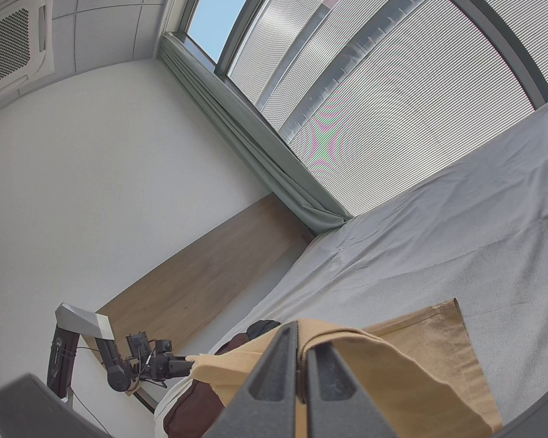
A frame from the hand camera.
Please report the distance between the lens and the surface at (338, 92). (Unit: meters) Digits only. 0.970
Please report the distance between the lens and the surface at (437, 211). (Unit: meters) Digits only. 0.478
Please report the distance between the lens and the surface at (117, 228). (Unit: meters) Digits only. 0.949
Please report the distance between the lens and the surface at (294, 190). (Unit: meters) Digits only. 1.310
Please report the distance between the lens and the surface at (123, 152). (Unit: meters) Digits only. 1.116
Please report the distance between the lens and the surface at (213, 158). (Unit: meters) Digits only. 1.408
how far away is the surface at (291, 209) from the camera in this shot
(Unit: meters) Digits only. 1.355
